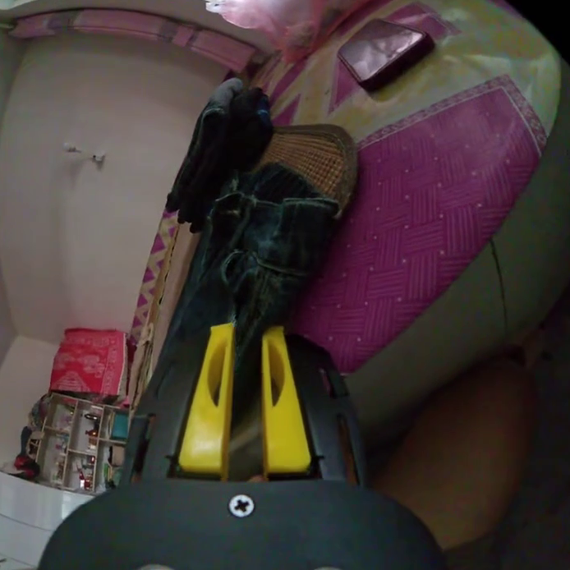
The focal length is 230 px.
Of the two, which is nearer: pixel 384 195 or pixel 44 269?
pixel 384 195

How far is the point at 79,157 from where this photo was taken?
1.31 metres

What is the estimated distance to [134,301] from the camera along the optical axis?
2.31m

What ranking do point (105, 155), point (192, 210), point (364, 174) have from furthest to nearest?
1. point (105, 155)
2. point (192, 210)
3. point (364, 174)

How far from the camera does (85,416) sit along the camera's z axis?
1.85 m

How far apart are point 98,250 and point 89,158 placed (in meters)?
0.91

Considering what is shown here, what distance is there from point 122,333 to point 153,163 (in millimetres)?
2148

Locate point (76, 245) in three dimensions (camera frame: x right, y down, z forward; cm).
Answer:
(-202.1, -50.0, 173.4)

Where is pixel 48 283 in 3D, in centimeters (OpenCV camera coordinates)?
(-268.5, -15.7, 182.0)

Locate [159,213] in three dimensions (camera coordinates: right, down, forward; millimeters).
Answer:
(-1070, -666, 1846)

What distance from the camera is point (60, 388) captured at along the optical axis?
5.648 feet

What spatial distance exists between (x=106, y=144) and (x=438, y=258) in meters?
2.22

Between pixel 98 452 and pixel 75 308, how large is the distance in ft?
5.92

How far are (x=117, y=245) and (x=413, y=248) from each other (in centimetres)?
244.5

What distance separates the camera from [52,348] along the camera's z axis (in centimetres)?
222.8

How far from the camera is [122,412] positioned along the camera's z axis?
2134 mm

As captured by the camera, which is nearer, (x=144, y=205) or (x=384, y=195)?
(x=384, y=195)

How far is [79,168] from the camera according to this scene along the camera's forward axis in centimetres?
136.4

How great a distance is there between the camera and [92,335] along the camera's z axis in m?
2.30

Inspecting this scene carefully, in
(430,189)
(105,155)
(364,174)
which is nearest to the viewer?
(430,189)

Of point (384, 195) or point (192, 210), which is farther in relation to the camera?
point (192, 210)

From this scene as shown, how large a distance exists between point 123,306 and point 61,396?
57.56 inches

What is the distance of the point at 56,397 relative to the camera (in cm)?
175.8
